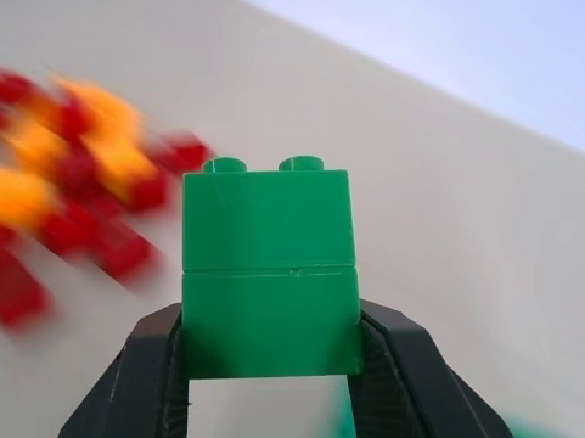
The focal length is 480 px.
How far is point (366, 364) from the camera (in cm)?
8.4
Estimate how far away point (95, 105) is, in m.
0.398
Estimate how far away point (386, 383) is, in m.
0.073
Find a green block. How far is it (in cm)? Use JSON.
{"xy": [269, 276], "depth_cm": 8.8}
